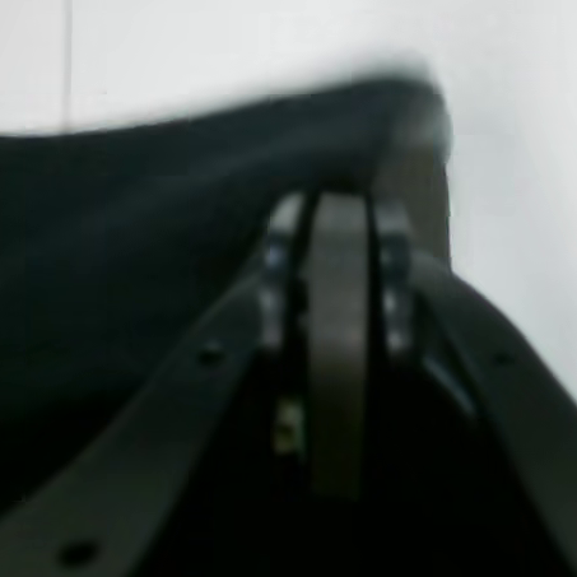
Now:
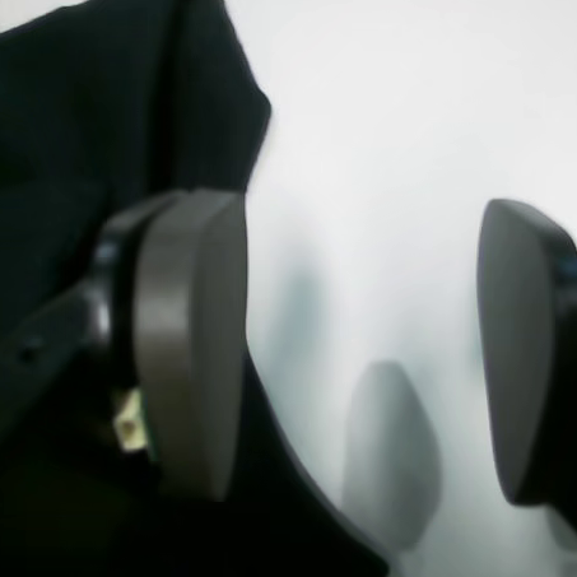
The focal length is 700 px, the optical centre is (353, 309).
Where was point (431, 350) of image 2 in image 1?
out of view
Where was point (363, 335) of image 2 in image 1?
out of view
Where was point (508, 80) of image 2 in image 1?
out of view
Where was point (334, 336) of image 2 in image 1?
out of view
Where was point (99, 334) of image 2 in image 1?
on the gripper
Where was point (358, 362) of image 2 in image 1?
out of view
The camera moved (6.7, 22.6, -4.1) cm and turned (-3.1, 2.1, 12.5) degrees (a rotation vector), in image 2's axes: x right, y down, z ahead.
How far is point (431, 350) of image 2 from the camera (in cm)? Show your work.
In image 1: out of view, so can't triangulate
Depth: about 19.2 cm
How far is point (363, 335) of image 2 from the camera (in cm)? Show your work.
In image 1: out of view, so can't triangulate
Depth: about 19.6 cm
